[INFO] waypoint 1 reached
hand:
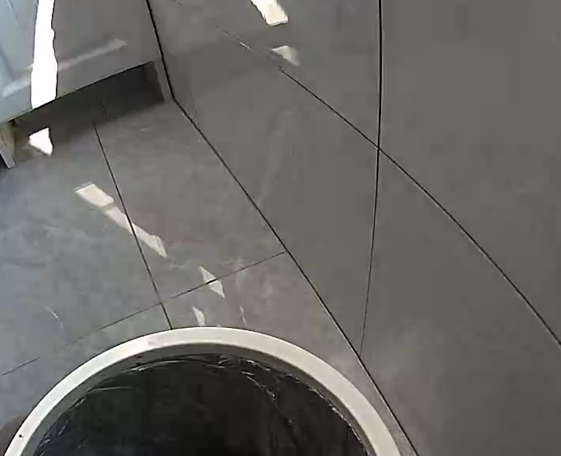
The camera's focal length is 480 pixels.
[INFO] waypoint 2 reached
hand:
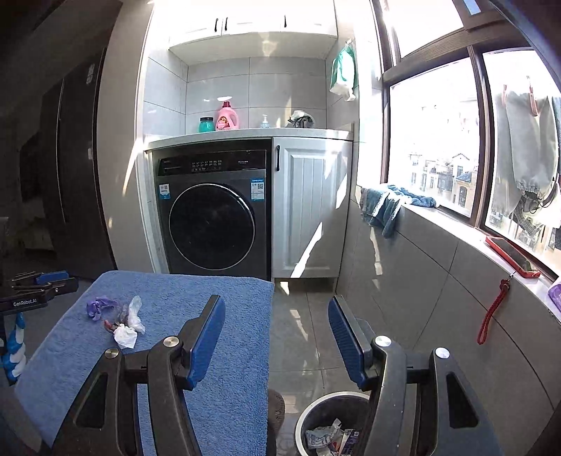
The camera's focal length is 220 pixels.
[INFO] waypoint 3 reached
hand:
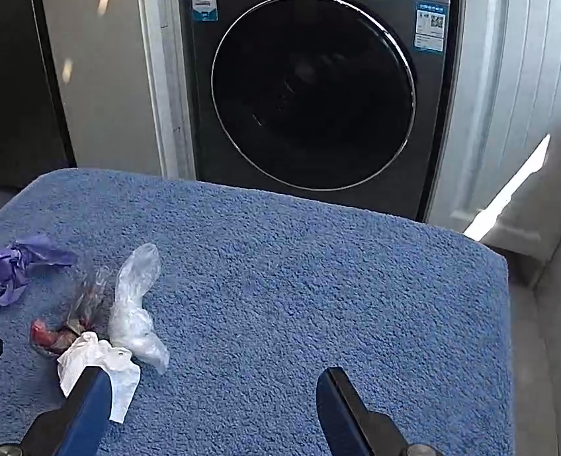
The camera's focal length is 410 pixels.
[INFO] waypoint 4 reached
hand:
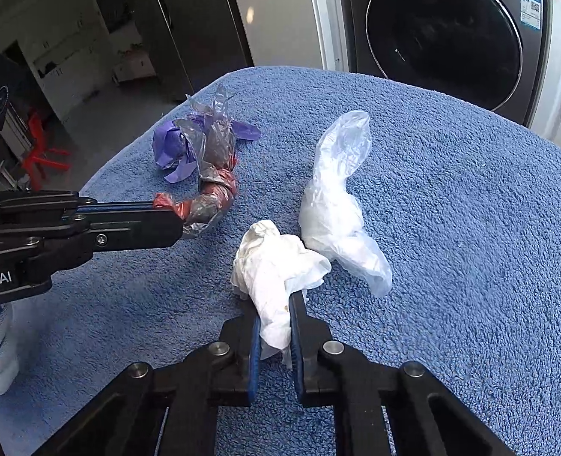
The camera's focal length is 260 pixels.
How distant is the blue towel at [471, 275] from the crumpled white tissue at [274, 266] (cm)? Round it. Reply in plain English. Going straight from the crumpled white tissue at [274, 266] to the blue towel at [471, 275] covers 11cm.
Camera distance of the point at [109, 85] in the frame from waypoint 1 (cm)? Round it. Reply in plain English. The point at [109, 85] in the frame from waypoint 1 has a depth from the camera of 112cm.
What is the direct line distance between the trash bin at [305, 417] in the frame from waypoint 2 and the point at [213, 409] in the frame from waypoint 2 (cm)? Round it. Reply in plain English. In the real scene, the trash bin at [305, 417] in the frame from waypoint 2 and the point at [213, 409] in the frame from waypoint 2 are separated by 27cm, point to point.
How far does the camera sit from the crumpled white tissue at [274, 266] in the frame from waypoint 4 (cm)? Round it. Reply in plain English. From the lens, the crumpled white tissue at [274, 266] in the frame from waypoint 4 is about 11cm away.
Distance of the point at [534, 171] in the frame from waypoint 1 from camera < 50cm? Yep.
